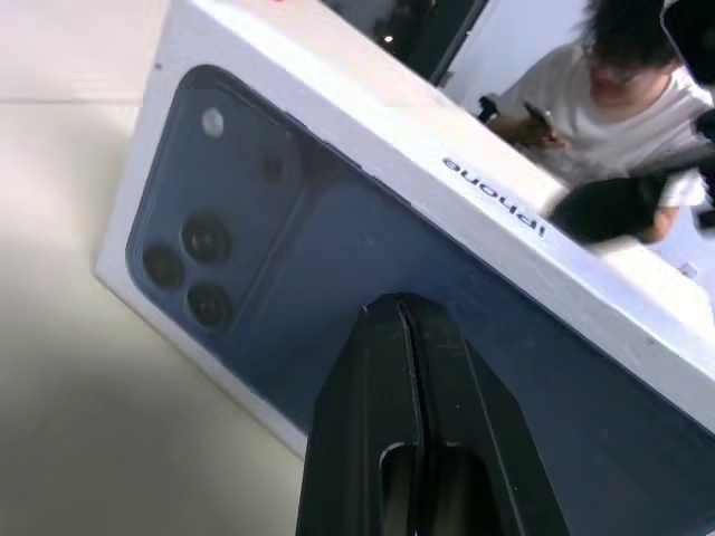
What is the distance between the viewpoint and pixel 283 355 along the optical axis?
12.1 centimetres

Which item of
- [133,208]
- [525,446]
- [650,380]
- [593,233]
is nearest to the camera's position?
[525,446]

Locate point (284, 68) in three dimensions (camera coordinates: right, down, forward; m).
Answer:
(-0.016, -0.046, 0.099)

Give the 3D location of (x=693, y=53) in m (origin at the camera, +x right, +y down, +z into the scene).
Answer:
(0.138, -0.089, 0.177)

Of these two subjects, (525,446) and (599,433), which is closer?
(525,446)

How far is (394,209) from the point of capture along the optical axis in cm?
9.9

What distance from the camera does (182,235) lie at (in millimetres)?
123

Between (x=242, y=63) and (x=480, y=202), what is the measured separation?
0.208 ft

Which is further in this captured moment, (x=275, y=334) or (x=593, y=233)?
(x=593, y=233)

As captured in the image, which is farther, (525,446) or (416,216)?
(416,216)

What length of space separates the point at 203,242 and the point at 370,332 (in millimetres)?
66

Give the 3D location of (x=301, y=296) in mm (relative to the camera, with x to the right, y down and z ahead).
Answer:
(-14, 7, 114)

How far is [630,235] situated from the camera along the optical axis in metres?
0.187

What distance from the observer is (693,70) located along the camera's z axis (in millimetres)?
179

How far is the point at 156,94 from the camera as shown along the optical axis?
0.112m

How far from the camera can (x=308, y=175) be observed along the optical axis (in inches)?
4.12

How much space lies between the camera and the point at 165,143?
4.58 inches

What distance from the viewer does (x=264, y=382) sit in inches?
5.08

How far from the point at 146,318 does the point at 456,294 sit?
10.0cm

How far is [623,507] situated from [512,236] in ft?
0.238

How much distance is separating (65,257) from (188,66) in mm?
82

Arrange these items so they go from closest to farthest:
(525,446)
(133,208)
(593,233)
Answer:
(525,446) < (133,208) < (593,233)

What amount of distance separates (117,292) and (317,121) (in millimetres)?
91
